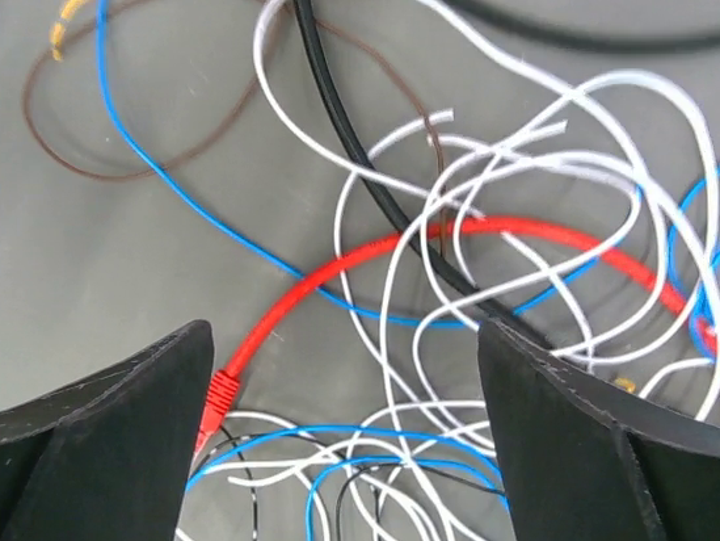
- I need the actual distance from the point at x=429, y=162 to the point at x=101, y=5, not the on-screen one.
- 5.8 in.
- I need the actual distance from the point at x=116, y=449 to the point at x=367, y=100, not the on-screen one.
- 6.1 in.
- I need the actual distance from the point at x=382, y=67 to the point at x=708, y=152, not the on-screen one.
- 5.0 in.
- Say the depth of the point at x=429, y=162.
- 7.8 in.
- Checking: how far is the point at x=101, y=5 from my camera right now?
- 8.1 in.
- From the camera's point of view, is the point at x=367, y=100 more than 4.1 in away? True or false?
- True.
- how far away is the point at x=708, y=152 from the camera in this shot
- 7.4 in.
- How far off is the point at x=382, y=67 from whoever took this picture?
- 7.7 in.
